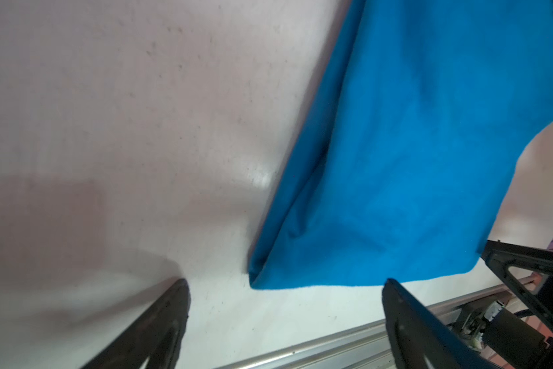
Would the gripper still be short of the blue t-shirt @ (413,126) after advancing 2 cm in the direction it points? True or false?
true
Sideways, where's the blue t-shirt @ (413,126) compared to the fingertips (centimeters)? Number only. Count left as positive.
-6.9
In the eye-in-hand camera, how far vertically is the blue t-shirt @ (413,126) from the gripper's approach line (centimeters)? Number only. Use signs: + is up.
5.3
